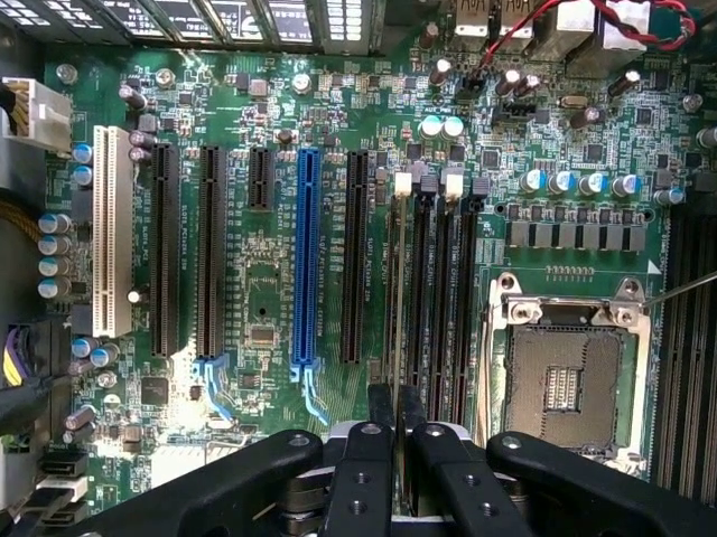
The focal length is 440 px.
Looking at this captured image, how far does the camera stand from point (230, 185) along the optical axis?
189mm

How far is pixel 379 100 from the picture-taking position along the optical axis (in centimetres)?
18.8

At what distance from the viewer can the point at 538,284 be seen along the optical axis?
0.635 feet

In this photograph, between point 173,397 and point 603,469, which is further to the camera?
point 173,397

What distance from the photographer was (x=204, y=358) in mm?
184

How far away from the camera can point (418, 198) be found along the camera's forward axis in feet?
0.595

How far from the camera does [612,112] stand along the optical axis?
0.623ft

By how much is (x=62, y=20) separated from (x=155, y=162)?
61 millimetres

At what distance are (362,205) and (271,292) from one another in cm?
5.5

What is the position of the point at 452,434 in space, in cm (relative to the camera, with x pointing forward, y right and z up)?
(11.1, 2.4, -4.1)

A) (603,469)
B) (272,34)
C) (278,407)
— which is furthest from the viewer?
(278,407)

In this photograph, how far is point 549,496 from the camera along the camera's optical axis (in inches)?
3.66

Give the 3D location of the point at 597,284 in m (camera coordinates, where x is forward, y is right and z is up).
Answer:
(0.194, 0.106, -0.005)

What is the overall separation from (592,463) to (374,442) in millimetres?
48

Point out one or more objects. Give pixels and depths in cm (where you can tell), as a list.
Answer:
- ram [399,291]
- processor socket [567,379]: 19.6 cm

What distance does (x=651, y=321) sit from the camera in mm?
196

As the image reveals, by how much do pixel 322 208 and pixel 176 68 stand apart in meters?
0.085

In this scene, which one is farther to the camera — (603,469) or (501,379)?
(501,379)
